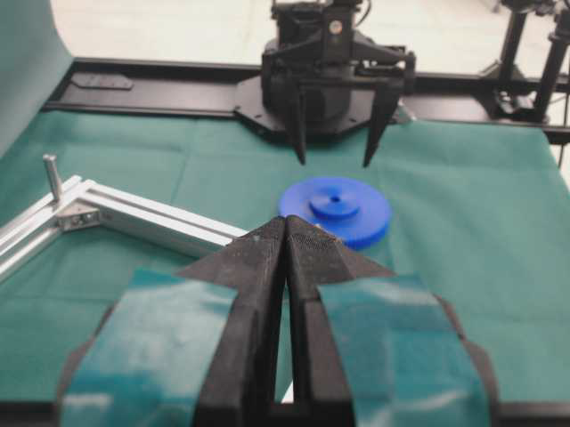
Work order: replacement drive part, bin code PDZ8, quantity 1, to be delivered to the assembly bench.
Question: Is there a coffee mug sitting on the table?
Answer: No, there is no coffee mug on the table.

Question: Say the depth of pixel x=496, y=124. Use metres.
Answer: 0.760 m

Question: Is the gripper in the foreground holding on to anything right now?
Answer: No, its fingers don't appear to be holding anything.

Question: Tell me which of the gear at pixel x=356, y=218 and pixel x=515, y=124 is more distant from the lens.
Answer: pixel x=515, y=124

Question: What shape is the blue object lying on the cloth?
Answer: It is round, like a disc with a smaller raised round part in the middle.

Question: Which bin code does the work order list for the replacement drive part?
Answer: PDZ8

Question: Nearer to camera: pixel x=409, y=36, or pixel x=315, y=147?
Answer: pixel x=315, y=147

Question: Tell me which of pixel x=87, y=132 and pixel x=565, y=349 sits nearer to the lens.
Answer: pixel x=565, y=349

